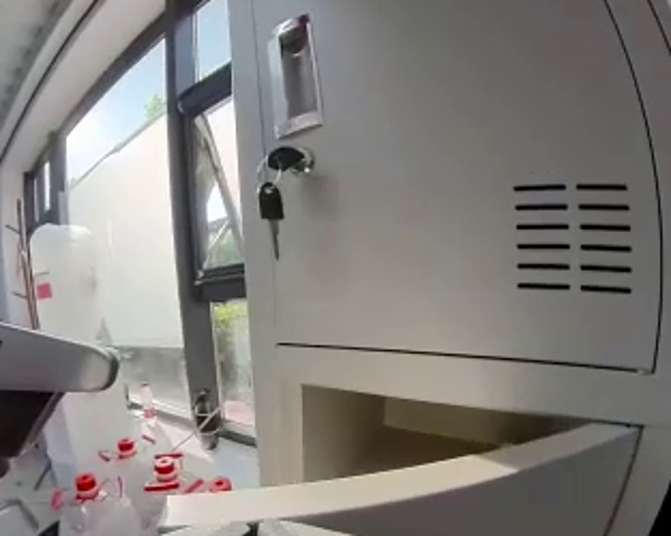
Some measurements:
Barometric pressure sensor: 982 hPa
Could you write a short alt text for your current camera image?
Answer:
A light grey metal cabinet stands beside a sunny window, with red-capped plastic bottles nearby.
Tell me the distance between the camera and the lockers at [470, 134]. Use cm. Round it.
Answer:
20
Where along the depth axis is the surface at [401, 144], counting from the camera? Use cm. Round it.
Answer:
22
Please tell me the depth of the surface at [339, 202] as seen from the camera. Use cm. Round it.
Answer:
24
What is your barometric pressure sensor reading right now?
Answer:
My barometric pressure sensor reads 982 hPa.
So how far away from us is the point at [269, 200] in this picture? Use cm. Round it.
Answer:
24
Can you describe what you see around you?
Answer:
A light grey metal cabinet fills the right side, with a closed door above and an open compartment below. To the left are dark-framed windows with daylight coming through, and several clear plastic bottles with red caps stand near the bottom.
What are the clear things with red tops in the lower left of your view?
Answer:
Plastic bottles
